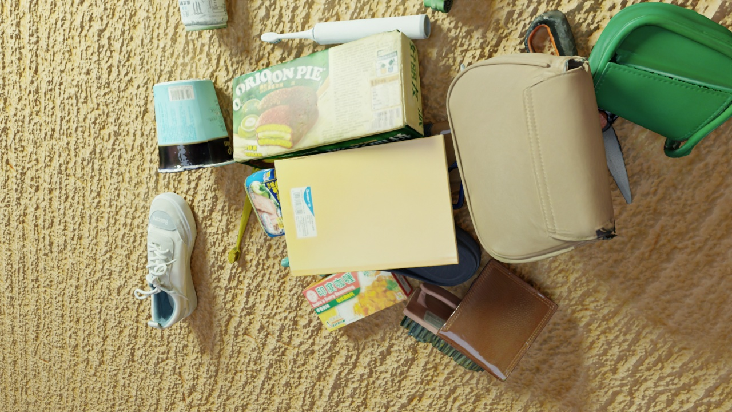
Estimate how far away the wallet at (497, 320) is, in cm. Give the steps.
Edge pixels: (525, 281), (469, 358)
Real size across the view ≈ 12.0 cm
Apparent size = √((525 − 469)² + (358 − 281)²) = 95 px
Focal length ≈ 520 px
Depth = focal length × real size / apparent size = 520 × 12.0 / 95 = 65.7 cm
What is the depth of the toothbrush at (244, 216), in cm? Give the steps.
Edge pixels: (259, 168), (231, 263)
Real size across the view ≈ 15.2 cm
Apparent size = √((259 − 231)² + (263 − 168)²) = 99 px
Depth = focal length × real size / apparent size = 520 × 15.2 / 99 = 79.8 cm
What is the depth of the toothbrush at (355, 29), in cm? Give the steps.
Edge pixels: (261, 39), (430, 25)
Real size across the view ≈ 20.4 cm
Apparent size = √((430 − 261)² + (39 − 25)²) = 170 px
Depth = focal length × real size / apparent size = 520 × 20.4 / 170 = 62.4 cm
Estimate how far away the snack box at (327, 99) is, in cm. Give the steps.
Edge pixels: (233, 118), (419, 81)
Real size across the view ≈ 23.0 cm
Apparent size = √((419 − 233)² + (118 − 81)²) = 190 px
Depth = focal length × real size / apparent size = 520 × 23.0 / 190 = 62.9 cm
